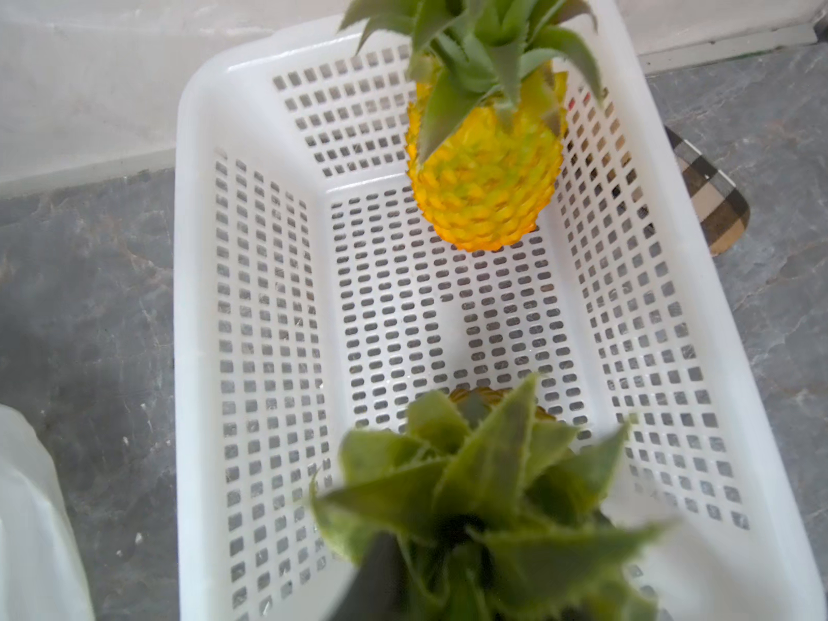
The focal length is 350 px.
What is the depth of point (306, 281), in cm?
26.8
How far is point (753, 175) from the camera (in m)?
0.286
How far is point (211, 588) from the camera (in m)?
0.156
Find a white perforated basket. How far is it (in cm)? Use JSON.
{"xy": [336, 313], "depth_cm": 27.8}
